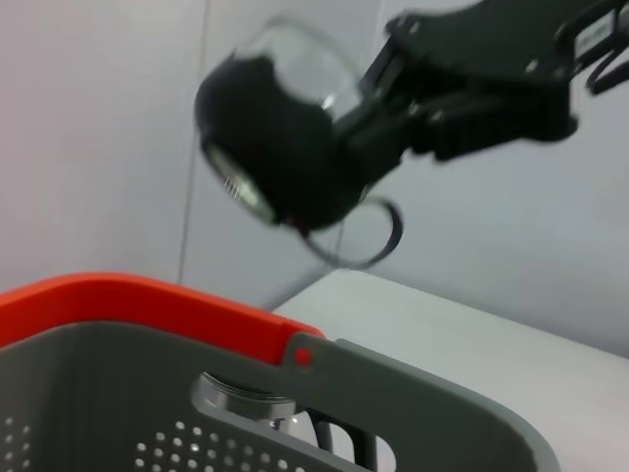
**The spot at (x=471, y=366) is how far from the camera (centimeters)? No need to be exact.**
As far as I can tell, the spot at (x=471, y=366) is 77 centimeters from the camera.

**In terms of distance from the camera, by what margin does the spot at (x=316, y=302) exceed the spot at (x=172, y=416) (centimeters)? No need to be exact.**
The additional distance from the camera to the spot at (x=316, y=302), beyond the spot at (x=172, y=416), is 46 centimeters.

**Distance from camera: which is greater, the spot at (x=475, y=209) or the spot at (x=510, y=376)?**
Depth comparison of the spot at (x=475, y=209) and the spot at (x=510, y=376): the farther is the spot at (x=475, y=209).

